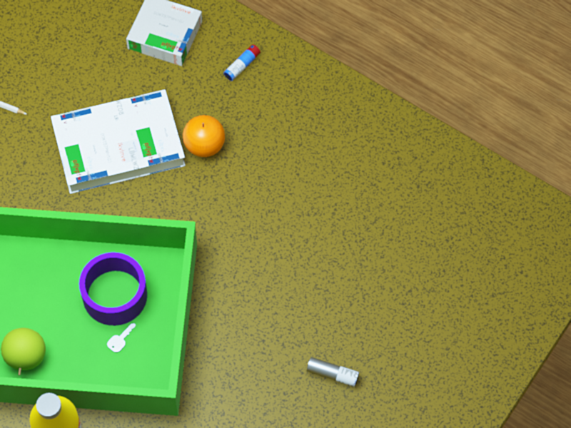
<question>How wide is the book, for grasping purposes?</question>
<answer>0.12 m.</answer>
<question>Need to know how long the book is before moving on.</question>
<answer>0.17 m.</answer>
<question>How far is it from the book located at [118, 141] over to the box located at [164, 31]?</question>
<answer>0.20 m.</answer>
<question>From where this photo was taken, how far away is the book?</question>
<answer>2.32 m.</answer>
